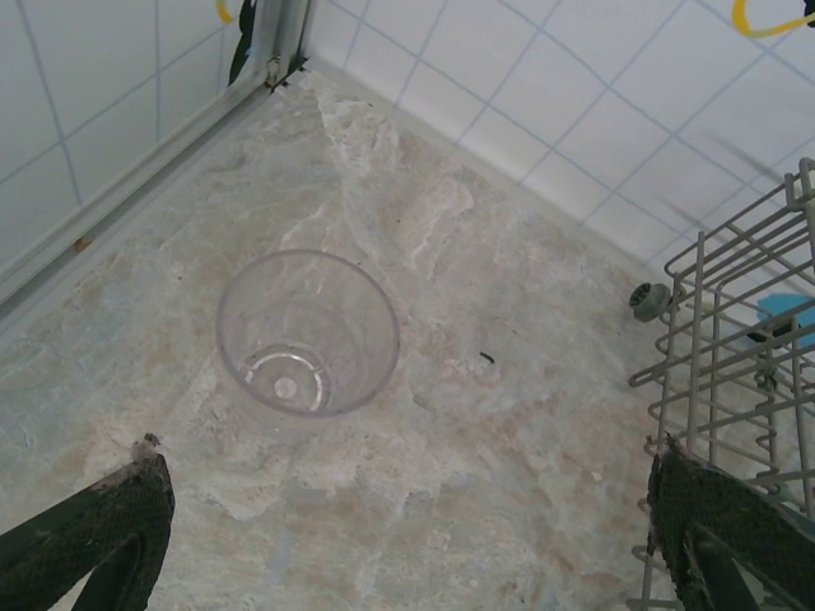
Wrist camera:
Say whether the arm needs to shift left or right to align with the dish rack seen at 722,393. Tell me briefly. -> Easy: right.
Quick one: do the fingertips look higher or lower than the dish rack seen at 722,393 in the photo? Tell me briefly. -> The fingertips are lower in the photo.
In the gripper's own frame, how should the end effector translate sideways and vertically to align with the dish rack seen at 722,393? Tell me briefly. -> You'd move 27 cm to the right and 19 cm down.
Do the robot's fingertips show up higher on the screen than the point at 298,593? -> Yes.
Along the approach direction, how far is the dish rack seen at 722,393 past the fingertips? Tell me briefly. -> Looks like 28 cm.
